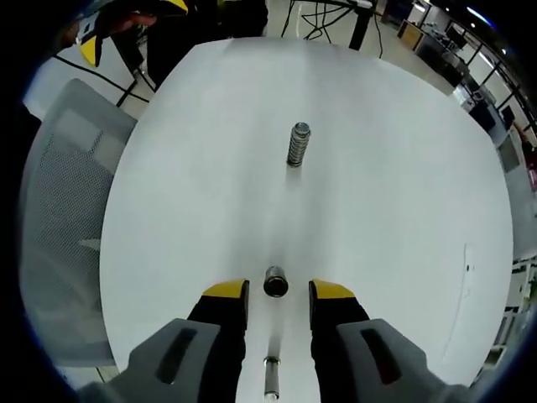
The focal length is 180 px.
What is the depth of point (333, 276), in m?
0.156
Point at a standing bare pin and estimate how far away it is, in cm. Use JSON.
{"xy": [275, 282], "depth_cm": 10.0}
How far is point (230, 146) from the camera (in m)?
0.189
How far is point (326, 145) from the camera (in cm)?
19.3
